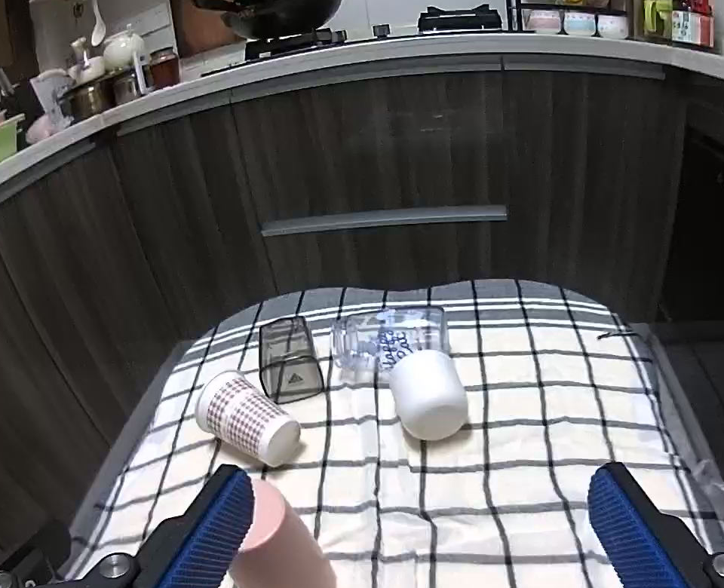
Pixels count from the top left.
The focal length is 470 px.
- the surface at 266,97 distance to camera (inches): 37.7
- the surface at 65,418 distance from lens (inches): 34.8
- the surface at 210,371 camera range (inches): 22.7
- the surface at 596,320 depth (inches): 20.9
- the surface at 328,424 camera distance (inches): 18.4
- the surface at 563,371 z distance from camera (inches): 18.4
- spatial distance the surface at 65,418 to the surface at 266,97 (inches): 33.2
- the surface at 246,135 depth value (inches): 39.9
